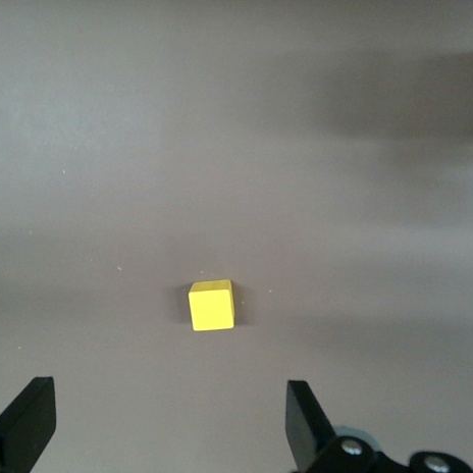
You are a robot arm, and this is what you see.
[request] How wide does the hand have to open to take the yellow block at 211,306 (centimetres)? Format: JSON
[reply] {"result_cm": 5.2}
